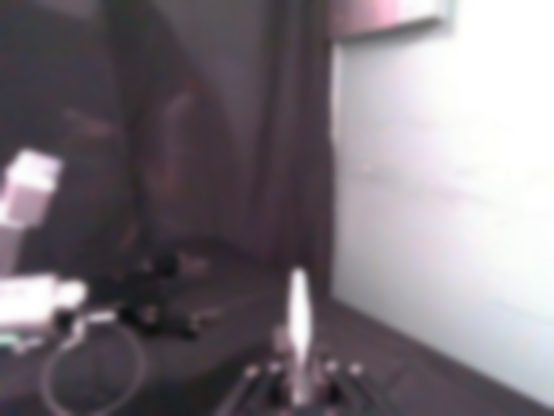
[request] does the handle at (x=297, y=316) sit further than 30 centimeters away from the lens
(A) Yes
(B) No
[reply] B
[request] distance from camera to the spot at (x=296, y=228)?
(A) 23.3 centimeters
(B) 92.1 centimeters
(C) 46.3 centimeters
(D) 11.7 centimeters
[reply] B
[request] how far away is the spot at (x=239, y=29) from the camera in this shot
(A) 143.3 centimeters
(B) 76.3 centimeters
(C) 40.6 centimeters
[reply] B
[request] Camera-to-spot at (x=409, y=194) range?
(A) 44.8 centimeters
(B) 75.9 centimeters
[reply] B
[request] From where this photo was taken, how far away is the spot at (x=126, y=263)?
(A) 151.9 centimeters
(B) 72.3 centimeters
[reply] B
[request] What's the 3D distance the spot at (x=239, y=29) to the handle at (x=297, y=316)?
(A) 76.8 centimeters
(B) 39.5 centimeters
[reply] A
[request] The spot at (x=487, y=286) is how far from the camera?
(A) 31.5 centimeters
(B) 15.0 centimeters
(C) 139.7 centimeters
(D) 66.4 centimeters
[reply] D
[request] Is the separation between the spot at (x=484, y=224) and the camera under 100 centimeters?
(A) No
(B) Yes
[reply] B
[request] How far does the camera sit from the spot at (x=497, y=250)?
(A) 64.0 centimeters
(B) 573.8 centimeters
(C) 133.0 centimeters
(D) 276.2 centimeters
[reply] A
